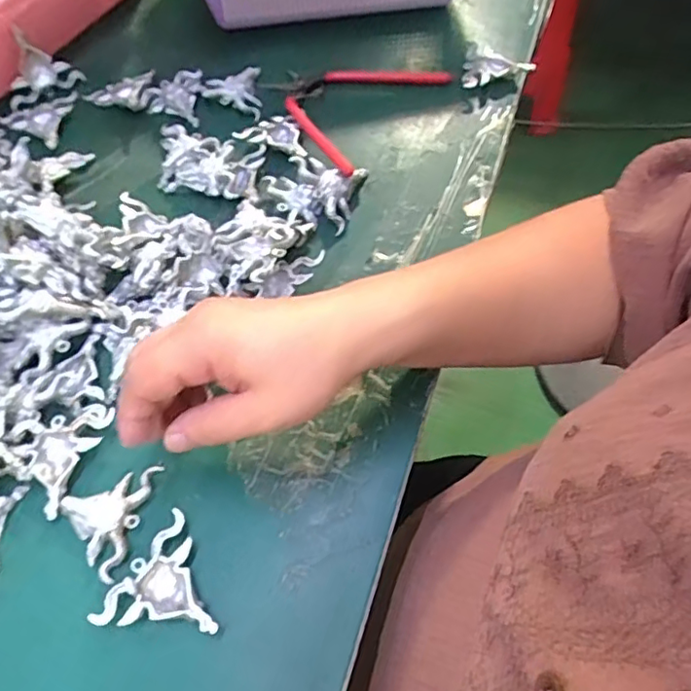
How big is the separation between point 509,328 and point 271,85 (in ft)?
0.980

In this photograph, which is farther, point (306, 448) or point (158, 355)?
point (306, 448)

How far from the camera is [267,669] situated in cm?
28.6

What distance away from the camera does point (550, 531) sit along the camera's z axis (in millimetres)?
207

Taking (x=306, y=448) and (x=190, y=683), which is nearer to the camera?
(x=190, y=683)

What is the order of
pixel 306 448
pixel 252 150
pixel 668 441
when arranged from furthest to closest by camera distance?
pixel 252 150
pixel 306 448
pixel 668 441

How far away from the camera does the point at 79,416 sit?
343mm

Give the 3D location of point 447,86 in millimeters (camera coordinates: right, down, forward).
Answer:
(82, -210, 481)

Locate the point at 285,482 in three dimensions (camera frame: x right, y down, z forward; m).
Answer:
(-0.033, 0.076, 0.331)

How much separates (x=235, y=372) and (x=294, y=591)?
0.122 meters

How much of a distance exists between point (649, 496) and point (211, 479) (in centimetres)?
23.1

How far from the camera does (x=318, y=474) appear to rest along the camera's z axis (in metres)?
0.332

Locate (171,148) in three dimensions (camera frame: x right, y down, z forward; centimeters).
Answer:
(-13.2, -15.0, 45.3)

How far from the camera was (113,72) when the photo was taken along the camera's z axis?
1.727 feet

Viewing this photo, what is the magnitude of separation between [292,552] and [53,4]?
46.9 centimetres

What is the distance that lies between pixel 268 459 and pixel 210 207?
19.6cm

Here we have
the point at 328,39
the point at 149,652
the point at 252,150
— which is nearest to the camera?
the point at 149,652

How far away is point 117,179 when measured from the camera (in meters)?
0.452

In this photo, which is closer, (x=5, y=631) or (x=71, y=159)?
(x=5, y=631)

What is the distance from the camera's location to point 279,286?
1.274ft

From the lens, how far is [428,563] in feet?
1.088

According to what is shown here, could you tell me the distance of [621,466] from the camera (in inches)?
7.59

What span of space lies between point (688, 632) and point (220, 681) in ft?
0.702
